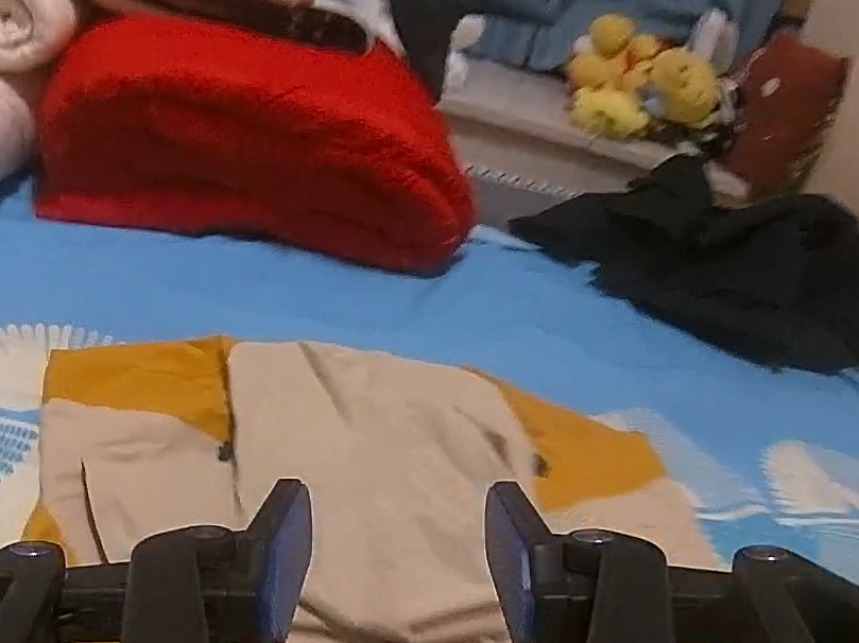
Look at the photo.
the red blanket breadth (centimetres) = 26
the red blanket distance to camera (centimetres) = 93
